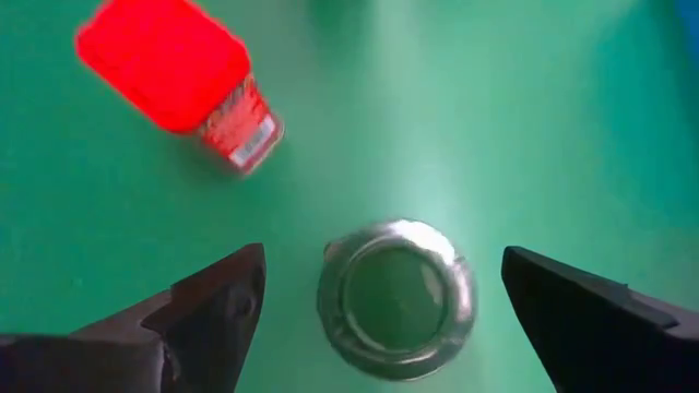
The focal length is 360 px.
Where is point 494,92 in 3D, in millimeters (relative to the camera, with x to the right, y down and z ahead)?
(92, -70, 231)

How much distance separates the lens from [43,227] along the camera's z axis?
8.45 inches

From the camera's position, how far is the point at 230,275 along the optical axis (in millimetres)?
81

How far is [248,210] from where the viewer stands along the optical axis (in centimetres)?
21.6

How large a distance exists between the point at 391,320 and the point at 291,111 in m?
0.166

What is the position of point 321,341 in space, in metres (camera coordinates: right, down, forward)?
(-0.018, 0.080, 0.201)

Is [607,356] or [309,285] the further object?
[309,285]

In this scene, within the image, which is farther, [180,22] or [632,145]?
[632,145]

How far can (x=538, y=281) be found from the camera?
0.089 meters

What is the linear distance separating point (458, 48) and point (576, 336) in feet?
0.683

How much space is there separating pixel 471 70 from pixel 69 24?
0.277 metres

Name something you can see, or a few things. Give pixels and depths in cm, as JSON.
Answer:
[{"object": "green-topped jar", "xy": [395, 297], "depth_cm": 10.1}]

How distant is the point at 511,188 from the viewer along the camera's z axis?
0.716 feet

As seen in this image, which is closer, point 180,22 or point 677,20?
point 180,22

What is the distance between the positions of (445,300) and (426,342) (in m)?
0.012

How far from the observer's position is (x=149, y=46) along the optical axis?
0.472 feet

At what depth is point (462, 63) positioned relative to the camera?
0.772ft

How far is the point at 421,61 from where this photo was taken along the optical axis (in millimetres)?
236
